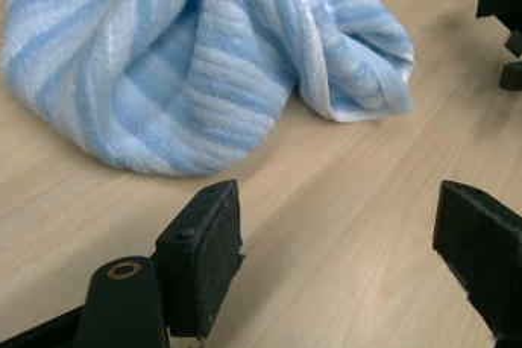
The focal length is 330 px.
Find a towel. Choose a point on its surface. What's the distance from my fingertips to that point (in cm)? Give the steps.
Where the fingertips would meet: pixel (337, 204), depth ~ 11.4 cm
Towel: pixel (185, 69), depth ~ 15.5 cm
Ahead = object depth - fingertip depth = 15.5 - 11.4 = 4.1 cm
Right of the fingertips ~ -6.8 cm
Down from the fingertips ~ -6.1 cm
Total distance = sqrt(ahead**2 + right**2 + down**2) = sqrt(4.1**2 + (-6.8)**2 + (-6.1)**2) = 10.0 cm
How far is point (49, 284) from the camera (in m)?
0.117
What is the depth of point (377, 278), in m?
0.170
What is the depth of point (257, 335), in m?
0.137
